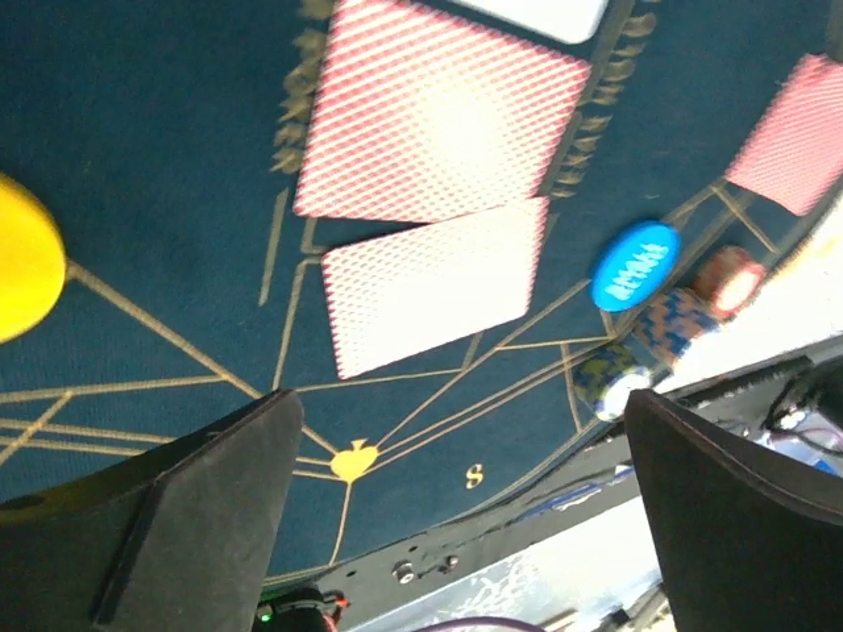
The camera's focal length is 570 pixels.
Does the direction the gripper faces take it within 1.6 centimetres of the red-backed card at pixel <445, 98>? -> no
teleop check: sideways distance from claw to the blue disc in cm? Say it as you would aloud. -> eight centimetres to the right
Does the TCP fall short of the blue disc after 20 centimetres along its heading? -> no
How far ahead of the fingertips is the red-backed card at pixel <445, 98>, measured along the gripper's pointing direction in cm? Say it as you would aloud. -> eight centimetres
